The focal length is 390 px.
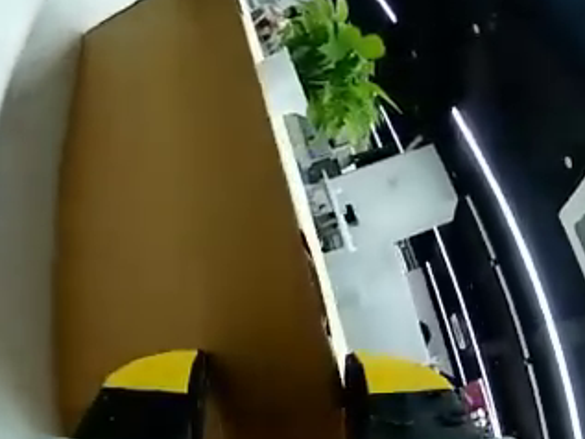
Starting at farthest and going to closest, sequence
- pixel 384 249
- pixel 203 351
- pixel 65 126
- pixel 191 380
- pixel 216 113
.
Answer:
pixel 384 249
pixel 65 126
pixel 216 113
pixel 203 351
pixel 191 380

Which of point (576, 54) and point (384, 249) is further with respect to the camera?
point (576, 54)

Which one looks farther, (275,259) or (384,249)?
(384,249)

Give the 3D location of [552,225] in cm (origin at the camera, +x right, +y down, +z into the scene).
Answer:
(230.9, 11.8, 289.0)

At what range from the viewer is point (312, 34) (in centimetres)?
79.9

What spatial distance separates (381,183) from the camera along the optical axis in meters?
5.132

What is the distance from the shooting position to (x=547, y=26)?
2.028 m

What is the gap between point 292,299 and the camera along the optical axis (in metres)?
0.123

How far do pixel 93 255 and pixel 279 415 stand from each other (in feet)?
0.347

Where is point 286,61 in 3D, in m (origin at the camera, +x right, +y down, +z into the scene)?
(-0.009, -0.351, 0.817)

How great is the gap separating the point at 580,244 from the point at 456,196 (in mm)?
2935

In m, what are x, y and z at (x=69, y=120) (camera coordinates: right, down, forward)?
(-0.138, -0.059, 0.207)

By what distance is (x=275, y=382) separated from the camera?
0.374ft

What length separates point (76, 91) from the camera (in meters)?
0.216

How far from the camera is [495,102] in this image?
3.218 m

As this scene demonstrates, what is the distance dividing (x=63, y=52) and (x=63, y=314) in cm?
18.1

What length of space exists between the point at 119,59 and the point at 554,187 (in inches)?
133.65

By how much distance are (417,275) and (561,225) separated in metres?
3.404

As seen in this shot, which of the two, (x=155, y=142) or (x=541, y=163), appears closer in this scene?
(x=155, y=142)

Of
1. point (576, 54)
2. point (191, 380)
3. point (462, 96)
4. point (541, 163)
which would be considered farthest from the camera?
point (462, 96)

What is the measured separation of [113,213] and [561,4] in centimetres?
278.4

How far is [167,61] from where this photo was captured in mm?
188

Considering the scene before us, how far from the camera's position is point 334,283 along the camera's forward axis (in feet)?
4.225
